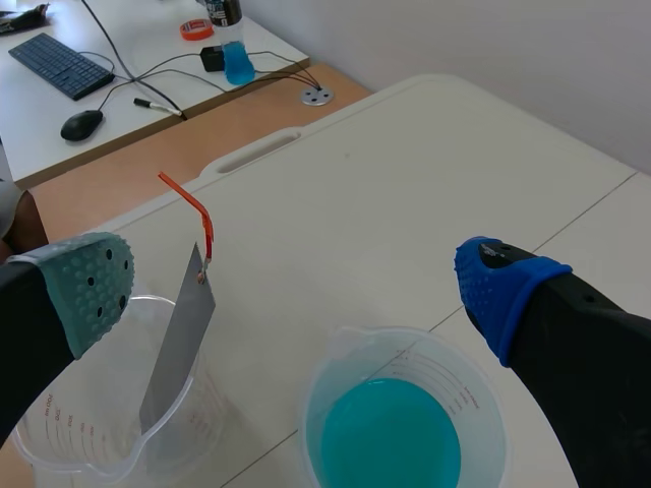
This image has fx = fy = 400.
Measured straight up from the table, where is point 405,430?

1.9 cm.

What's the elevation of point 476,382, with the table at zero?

7.4 cm.

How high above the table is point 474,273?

18.9 cm.

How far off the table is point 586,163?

0.0 cm.

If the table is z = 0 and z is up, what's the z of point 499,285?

19.6 cm.

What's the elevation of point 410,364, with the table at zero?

5.5 cm.

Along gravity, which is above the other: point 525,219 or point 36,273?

Point 36,273.

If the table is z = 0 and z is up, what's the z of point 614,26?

4.7 cm.

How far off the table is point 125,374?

2.6 cm.

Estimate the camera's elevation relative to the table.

27.9 cm.

